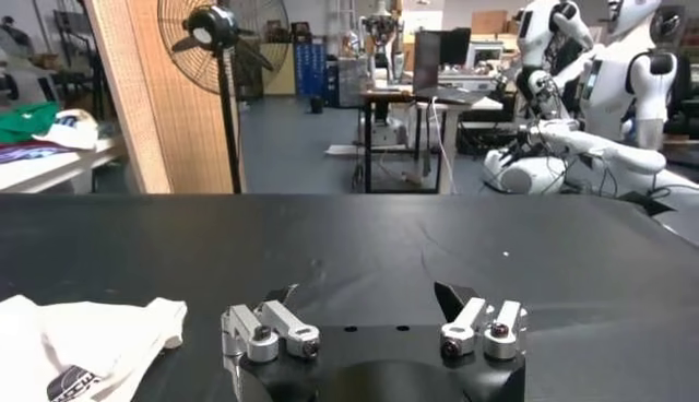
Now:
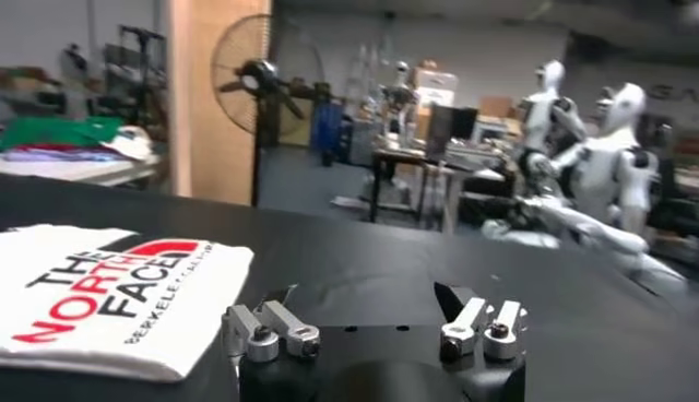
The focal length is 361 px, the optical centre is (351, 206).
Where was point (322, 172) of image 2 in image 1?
[312, 120]
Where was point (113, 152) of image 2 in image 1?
[52, 145]
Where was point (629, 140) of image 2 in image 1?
[646, 42]
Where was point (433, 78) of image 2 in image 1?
[418, 0]
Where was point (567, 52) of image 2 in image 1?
out of view
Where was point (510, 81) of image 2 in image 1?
out of view
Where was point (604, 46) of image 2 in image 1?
out of view
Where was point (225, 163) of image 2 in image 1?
[200, 130]
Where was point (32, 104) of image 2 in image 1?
out of view
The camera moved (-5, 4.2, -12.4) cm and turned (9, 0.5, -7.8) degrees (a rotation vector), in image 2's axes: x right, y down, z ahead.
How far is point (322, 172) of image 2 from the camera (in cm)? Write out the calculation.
Match in image 1: (312, 120)
Lens distortion: small
With the camera's turn undone = (312, 120) rotated by (-9, -0.5, 7.8) degrees = (318, 173)
Disparity in x = 318 - 322 = -4 px, too small to triangulate
Depth ~ 531.9 cm
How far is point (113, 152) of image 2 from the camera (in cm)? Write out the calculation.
Match in image 1: (52, 145)
Lens distortion: small
With the camera's turn undone = (52, 145) rotated by (-9, -0.5, 7.8) degrees = (61, 162)
Disparity in x = 61 - 113 = -52 px
Pixels from centre = 61 - 351 = -290 px
Depth = (focal length * move right - pixels from centre * move ahead) / disparity = (361 * (-5) - (-290) * (-12.4)) / (-52) = (-1805 - 3596) / (-52) = -5401 / (-52) = 103.9 cm
